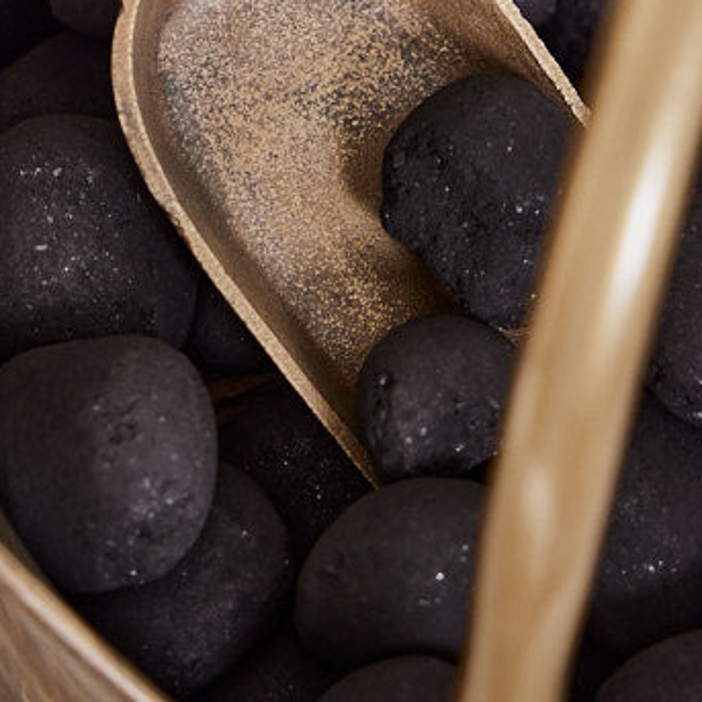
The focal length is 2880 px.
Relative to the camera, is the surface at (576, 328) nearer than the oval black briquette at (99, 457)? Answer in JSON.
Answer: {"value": true}
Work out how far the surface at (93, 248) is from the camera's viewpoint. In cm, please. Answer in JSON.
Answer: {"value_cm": 61.9}
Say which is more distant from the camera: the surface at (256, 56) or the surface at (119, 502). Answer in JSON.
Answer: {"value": "surface at (256, 56)"}
